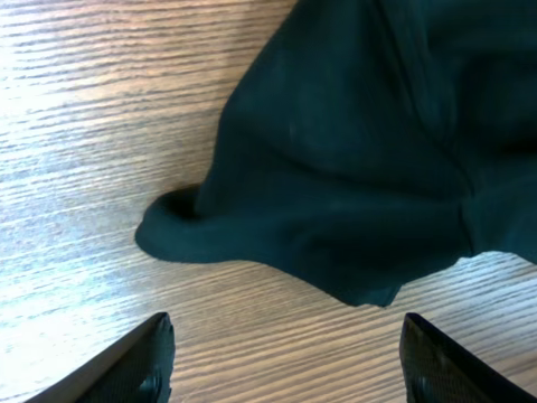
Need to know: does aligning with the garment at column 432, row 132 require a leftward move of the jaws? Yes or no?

no

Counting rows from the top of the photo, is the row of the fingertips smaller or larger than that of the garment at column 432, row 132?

The row number is larger for the fingertips.

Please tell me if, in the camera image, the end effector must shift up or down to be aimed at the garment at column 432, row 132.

Shift up, then it points at the garment at column 432, row 132.

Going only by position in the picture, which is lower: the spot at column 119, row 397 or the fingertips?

In the picture, the spot at column 119, row 397 appears lower than the fingertips.

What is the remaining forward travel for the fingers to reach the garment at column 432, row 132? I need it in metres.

0.104 metres ahead.

